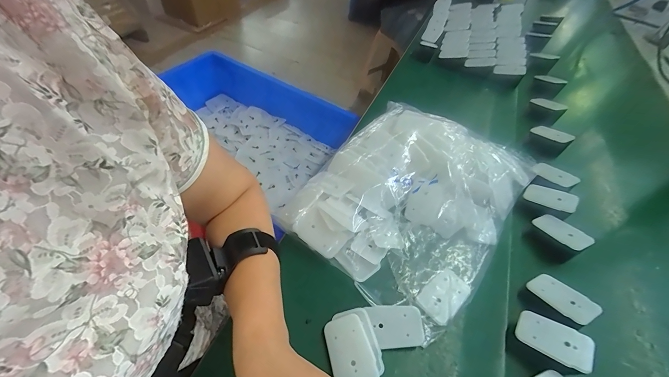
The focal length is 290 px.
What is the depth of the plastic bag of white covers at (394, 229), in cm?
43.2
